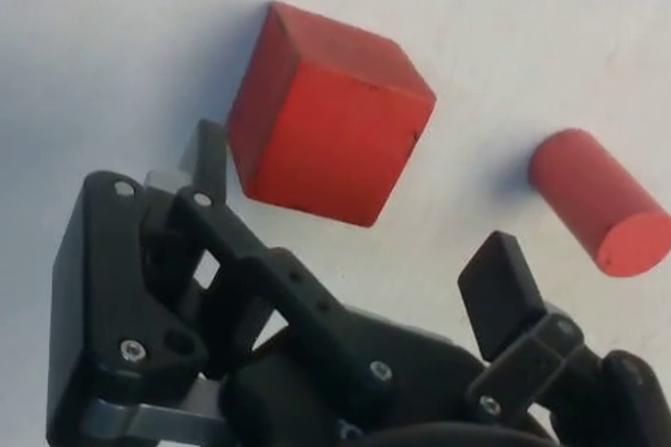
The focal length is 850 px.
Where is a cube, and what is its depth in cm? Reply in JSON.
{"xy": [329, 113], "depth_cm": 26.7}
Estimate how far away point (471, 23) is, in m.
0.309
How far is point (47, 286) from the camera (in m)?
0.355
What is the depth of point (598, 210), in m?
0.309
